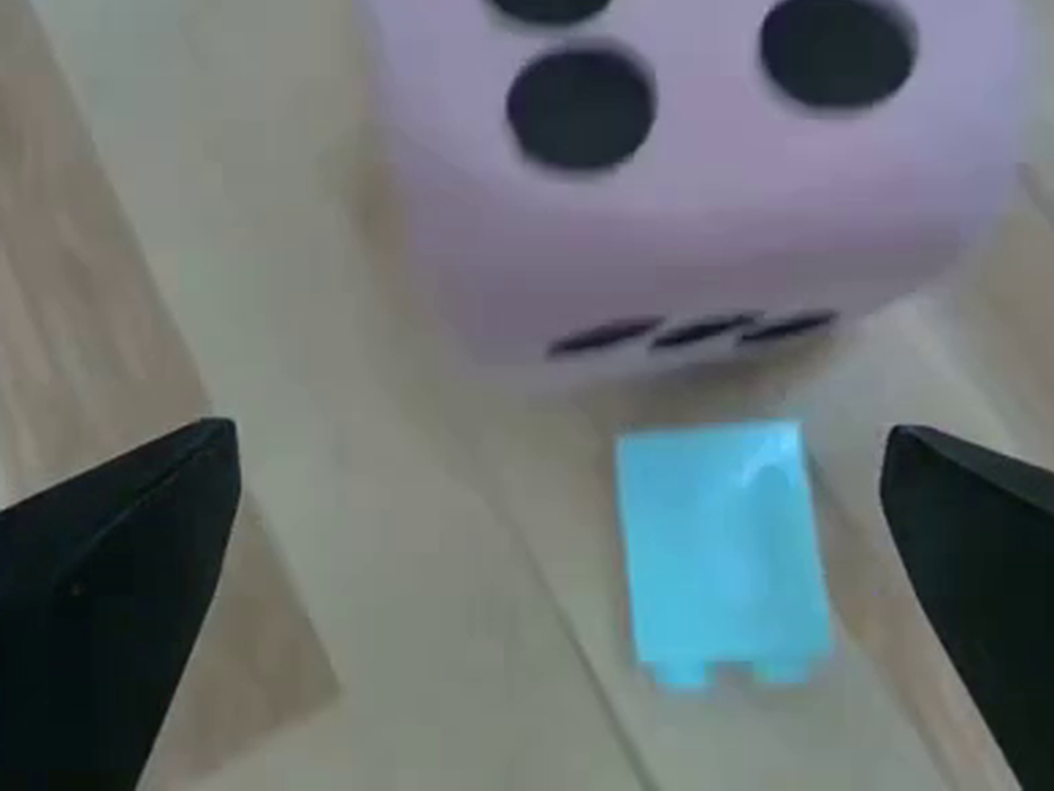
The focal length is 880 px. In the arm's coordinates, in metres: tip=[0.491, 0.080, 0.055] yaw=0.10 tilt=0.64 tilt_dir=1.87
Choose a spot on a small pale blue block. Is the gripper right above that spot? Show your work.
Small pale blue block: pixel (724, 553)
Where the gripper would land: (592, 490)
Error right in the image: about 0.022 m
Error up in the image: about -0.011 m
Image right, in the arm's axes = (cos(yaw), sin(yaw)) = (cos(0.10), sin(0.10)) = (0.995, 0.100)
Image up, in the arm's axes = (-sin(yaw), cos(yaw)) = (-0.100, 0.995)
Move = error right * image right + error up * image up = 0.022 * (0.995, 0.100) + (-0.011) * (-0.100, 0.995) = (0.023, -0.009) m
Goal = tip + move = (0.491, 0.080) + (0.023, -0.009) = (0.514, 0.071) m
Length of the move = sqrt(0.023^2 + (-0.009)^2) = 0.025 m
Lined up (within 0.02 m)? 0.025 >= 0.02, so no
